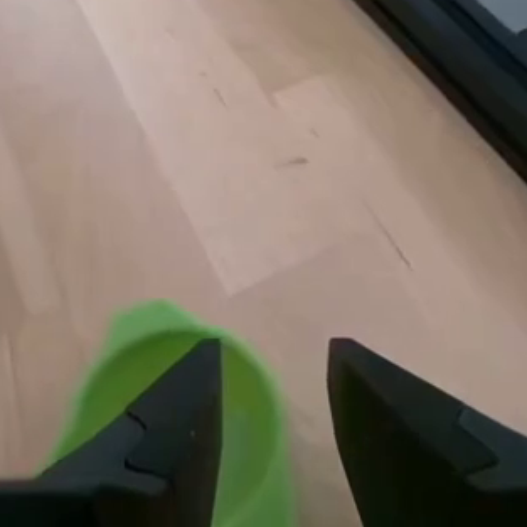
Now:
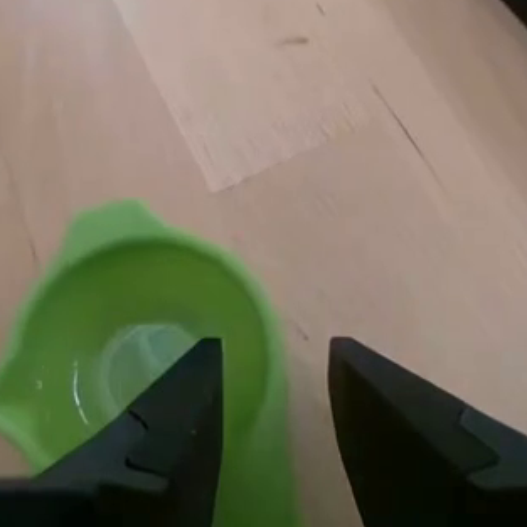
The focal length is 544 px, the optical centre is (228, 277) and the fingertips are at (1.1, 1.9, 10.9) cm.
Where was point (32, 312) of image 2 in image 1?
[81, 402]
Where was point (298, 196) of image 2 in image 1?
[301, 297]
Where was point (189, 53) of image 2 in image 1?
[207, 174]
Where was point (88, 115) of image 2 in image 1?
[124, 230]
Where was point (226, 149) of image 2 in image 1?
[240, 257]
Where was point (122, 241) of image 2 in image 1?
[157, 333]
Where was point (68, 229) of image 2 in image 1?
[108, 329]
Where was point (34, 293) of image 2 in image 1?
[83, 387]
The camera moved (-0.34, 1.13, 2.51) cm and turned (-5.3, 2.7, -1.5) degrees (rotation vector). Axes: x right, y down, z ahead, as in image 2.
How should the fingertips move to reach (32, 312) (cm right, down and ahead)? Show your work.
Match in image 1: (81, 402)
Lens distortion: small
Without the rotation = (81, 402) rotated by (5.3, -2.7, 1.5) degrees = (53, 347)
Disparity in y = 347 - 312 = 35 px
Pixels from centre = 347 - 277 = 70 px
Depth = (focal length * move down - pixels from centre * move ahead) / disparity = (544 * 1.13 - 70 * 2.51) / 35 = (614.72 - 175.7) / 35 = 439.02 / 35 = 12.5 cm
Right of the camera = (x - centre x) * depth / focal length = (32 - 228) * 12.5 / 544 = -4.5 cm
Down from the camera = (y - centre y) * depth / focal length = (312 - 277) * 12.5 / 544 = 0.8 cm
From the fingertips = (right, down, depth) - fingertips = (-4.5, 0.8, 12.5) - (1.1, 1.9, 10.9) = (-5.6, -1.1, 1.6) cm
Between the fingers? no
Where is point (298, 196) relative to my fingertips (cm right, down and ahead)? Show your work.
Match in image 1: (301, 297)
Lens distortion: small
Without the rotation = (301, 297) rotated by (5.3, -2.7, 1.5) degrees = (275, 248)
Disparity in y = 248 - 196 = 52 px
Pixels from centre = 248 - 277 = -29 px
Depth = (focal length * move down - pixels from centre * move ahead) / disparity = (544 * 1.13 - (-29) * 2.51) / 52 = (614.72 - (-72.79)) / 52 = 687.51 / 52 = 13.2 cm
Right of the camera = (x - centre x) * depth / focal length = (298 - 228) * 13.2 / 544 = 1.7 cm
Down from the camera = (y - centre y) * depth / focal length = (196 - 277) * 13.2 / 544 = -2.0 cm
From the fingertips = (right, down, depth) - fingertips = (1.7, -2.0, 13.2) - (1.1, 1.9, 10.9) = (0.6, -3.9, 2.3) cm
Between the fingers? no
